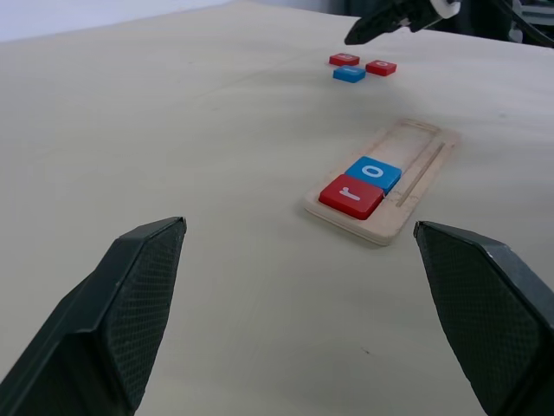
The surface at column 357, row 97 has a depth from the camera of 14.9 in.
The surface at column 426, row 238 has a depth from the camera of 3.8 in.
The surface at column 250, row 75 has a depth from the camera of 16.7 in.
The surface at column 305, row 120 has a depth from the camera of 13.0 in.
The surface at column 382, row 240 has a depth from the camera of 8.0 in.
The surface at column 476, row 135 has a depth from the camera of 12.5 in.
